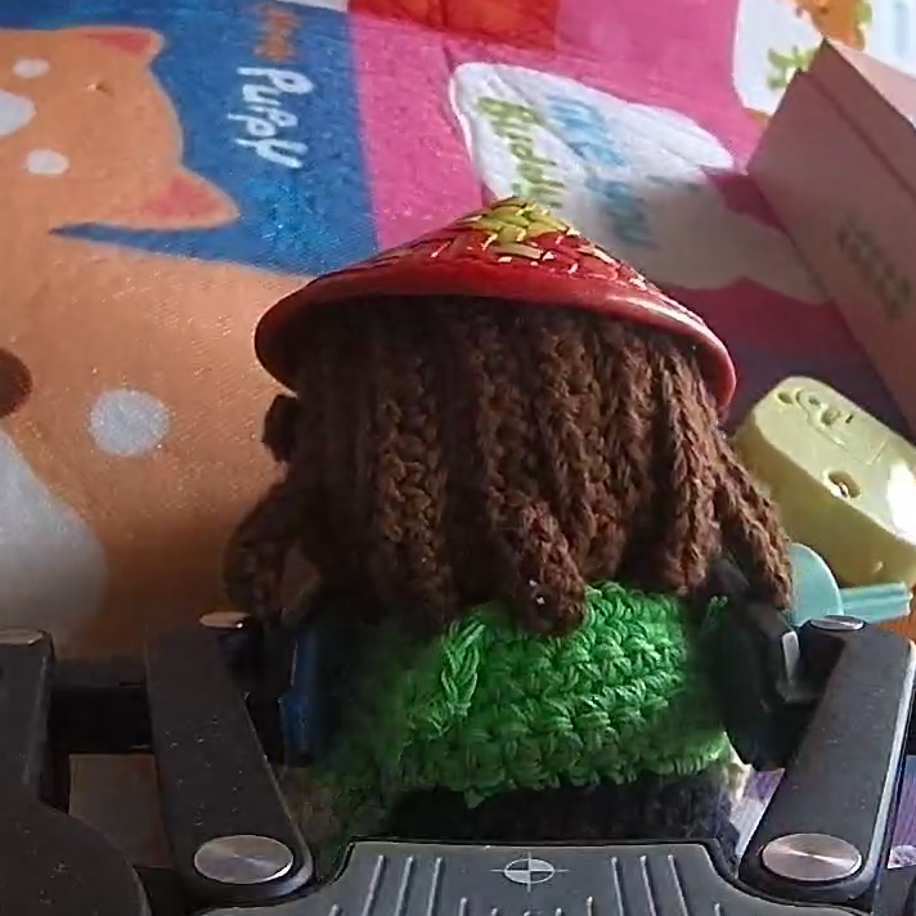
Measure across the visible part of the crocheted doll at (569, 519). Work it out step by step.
Physical size ~ 7.1 cm
Opposite edges: (246, 519), (777, 519)
Apparent size = 777 - 246 = 531 px
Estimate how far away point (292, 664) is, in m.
0.098
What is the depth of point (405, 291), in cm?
12.2
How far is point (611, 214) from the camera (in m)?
0.323
